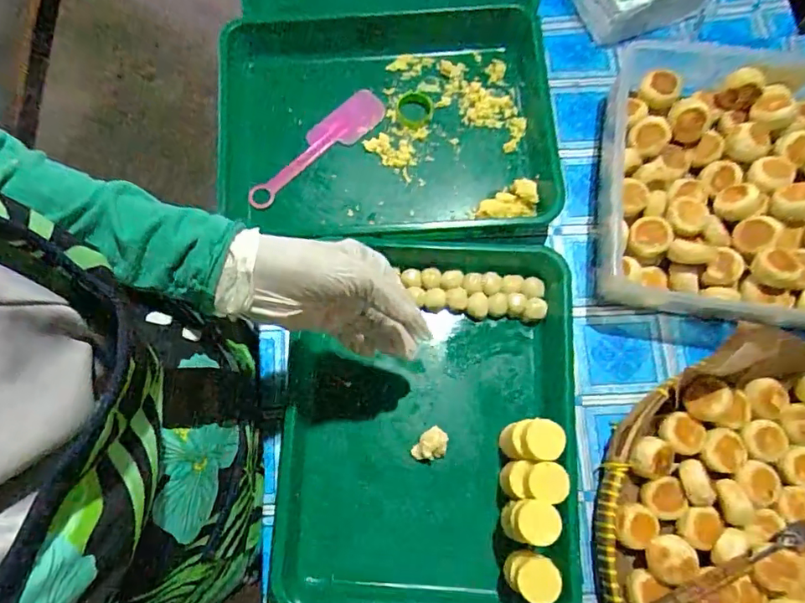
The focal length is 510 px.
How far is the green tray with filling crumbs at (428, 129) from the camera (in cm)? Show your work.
Endpoints: (216, 123), (554, 123)
Physical span ≈ 38.2 cm
Span in the image = 554 - 216 = 338 px
Depth = focal length · physical span / span in the image = 510 · 38.2 / 338 = 57.6 cm
